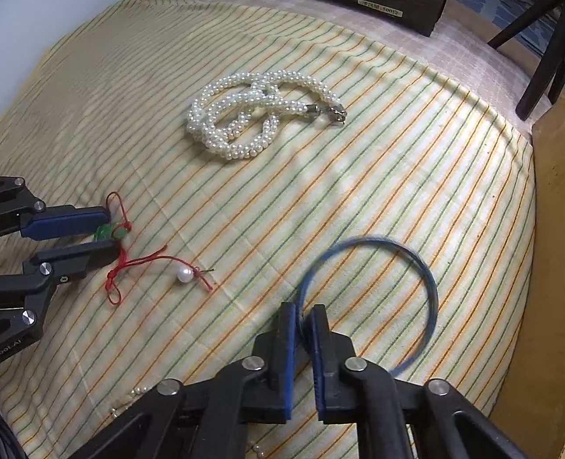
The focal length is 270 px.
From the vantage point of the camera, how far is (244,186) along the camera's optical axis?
0.14 metres

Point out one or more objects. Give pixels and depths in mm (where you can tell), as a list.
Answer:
- green pendant (107, 232): 139 mm
- striped cloth (383, 153): 143 mm
- pearl necklace (250, 114)
- blue bangle (425, 281)

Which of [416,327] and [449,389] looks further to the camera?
[416,327]

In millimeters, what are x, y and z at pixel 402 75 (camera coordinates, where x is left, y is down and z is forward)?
(-87, -116, 163)

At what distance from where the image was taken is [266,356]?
8.4 centimetres

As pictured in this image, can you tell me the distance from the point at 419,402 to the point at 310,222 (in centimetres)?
9.4

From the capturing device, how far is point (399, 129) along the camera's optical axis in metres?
0.15

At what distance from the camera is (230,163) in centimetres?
14.7

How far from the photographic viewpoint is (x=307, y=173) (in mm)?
141

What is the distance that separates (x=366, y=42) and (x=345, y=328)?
21.0 centimetres

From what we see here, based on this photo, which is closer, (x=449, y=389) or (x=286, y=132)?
(x=449, y=389)

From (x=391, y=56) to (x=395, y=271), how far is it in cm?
16.8

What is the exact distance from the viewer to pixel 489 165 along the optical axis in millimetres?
138

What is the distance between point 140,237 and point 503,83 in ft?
1.11

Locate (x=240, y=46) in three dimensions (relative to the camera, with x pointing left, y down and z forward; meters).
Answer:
(0.035, -0.146, 0.178)

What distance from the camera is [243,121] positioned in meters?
0.15

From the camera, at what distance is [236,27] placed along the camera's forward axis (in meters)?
0.19

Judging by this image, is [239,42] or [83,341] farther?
[239,42]
